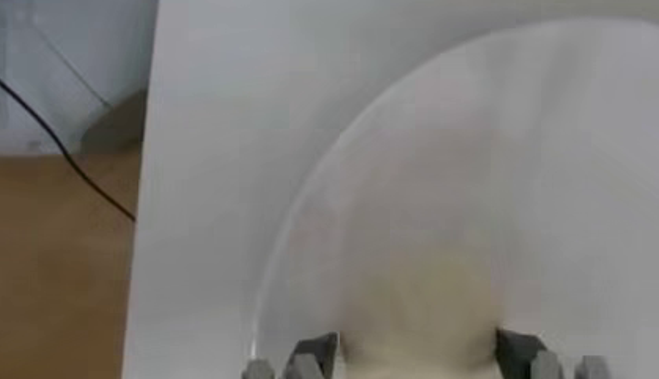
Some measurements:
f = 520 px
What is the distance between the camera and the baozi at pixel [420, 313]?
A) 0.23 m
B) 0.13 m
A
What distance separates the point at [287, 318] from the camera?
A) 0.14 m
B) 0.22 m
B
Would the point at [293, 99] be more than 0.5 m from the camera in this shot?
A) Yes
B) No
B
How far does the camera sit from the point at [581, 95]?
A) 0.12 m
B) 0.23 m
B
